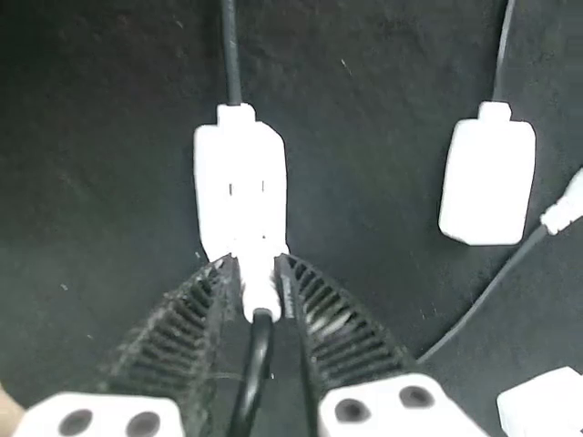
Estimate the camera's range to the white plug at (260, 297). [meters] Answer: About 0.123 m.
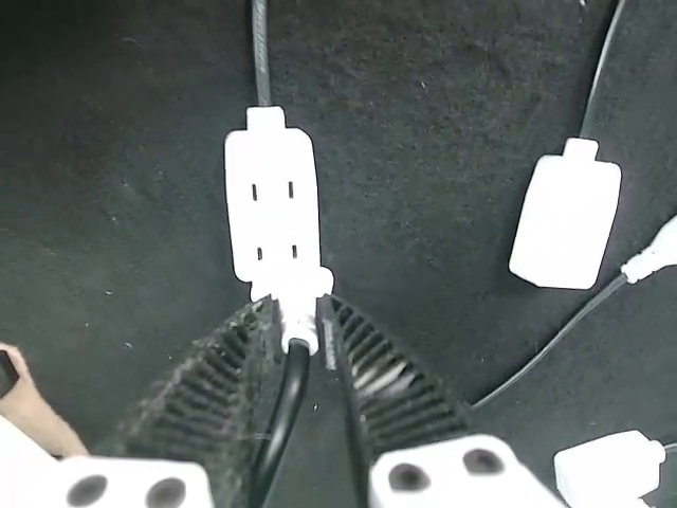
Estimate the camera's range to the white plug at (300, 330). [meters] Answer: About 0.130 m.
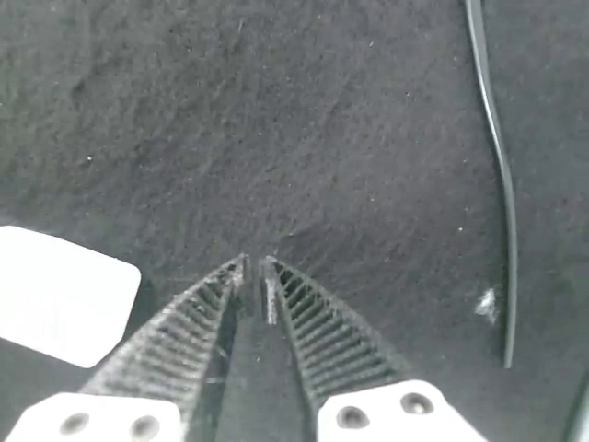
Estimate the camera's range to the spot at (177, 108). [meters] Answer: About 0.137 m.
